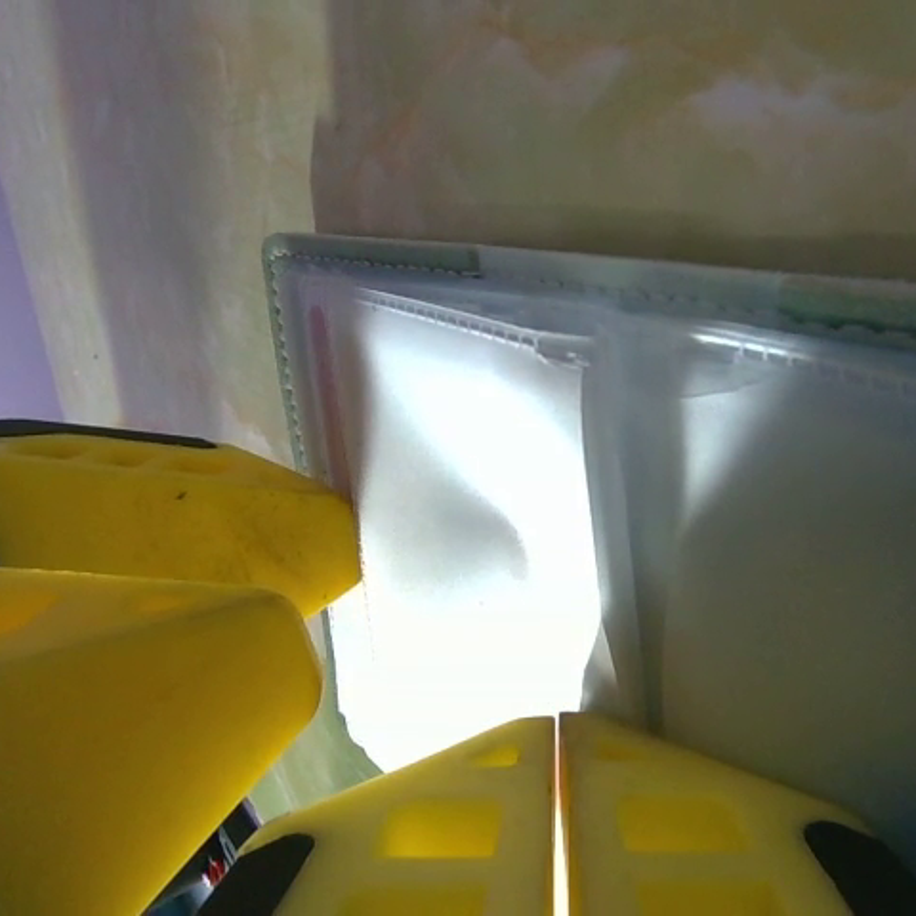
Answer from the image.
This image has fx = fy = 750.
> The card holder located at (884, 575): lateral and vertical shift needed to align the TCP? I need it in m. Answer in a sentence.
Translate 0.024 m to the right and 0.041 m up.
